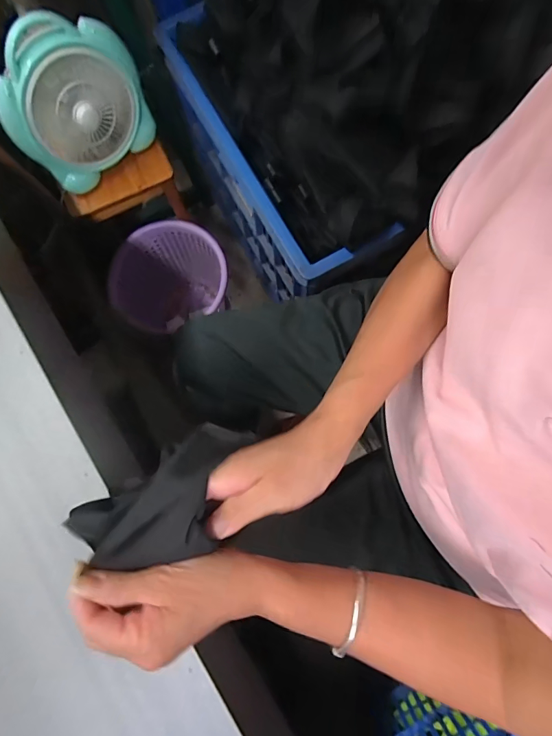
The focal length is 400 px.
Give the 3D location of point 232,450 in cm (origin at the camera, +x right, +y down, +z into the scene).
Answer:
(-3.3, 6.1, 29.6)

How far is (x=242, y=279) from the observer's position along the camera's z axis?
1244 millimetres

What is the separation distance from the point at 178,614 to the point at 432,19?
2.686 ft

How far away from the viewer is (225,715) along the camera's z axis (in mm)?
348

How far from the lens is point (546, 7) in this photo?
0.626 metres

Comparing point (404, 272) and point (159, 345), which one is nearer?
point (404, 272)

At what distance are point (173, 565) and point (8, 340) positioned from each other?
31.9 centimetres

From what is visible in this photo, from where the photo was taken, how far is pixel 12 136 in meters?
0.666

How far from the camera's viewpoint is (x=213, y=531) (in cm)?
28.6

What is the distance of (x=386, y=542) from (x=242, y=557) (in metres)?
0.201

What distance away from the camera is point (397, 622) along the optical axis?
0.287 metres

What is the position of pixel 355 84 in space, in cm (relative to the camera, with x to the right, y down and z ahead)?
(12.6, -45.1, 64.9)

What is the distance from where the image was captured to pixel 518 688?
26.2 centimetres

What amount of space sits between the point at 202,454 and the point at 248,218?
2.433ft

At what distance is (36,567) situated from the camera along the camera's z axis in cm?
38.5

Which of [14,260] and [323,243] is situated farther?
[323,243]

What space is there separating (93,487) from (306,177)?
0.557 m

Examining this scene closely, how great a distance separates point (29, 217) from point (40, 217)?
0.073 ft

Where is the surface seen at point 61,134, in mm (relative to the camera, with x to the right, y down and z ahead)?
(-382, -416, 715)

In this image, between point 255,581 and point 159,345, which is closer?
point 255,581

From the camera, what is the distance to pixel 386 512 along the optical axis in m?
0.445

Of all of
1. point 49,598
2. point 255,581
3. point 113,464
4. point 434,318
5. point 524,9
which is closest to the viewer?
point 255,581

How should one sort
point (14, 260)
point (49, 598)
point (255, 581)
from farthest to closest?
point (14, 260)
point (49, 598)
point (255, 581)
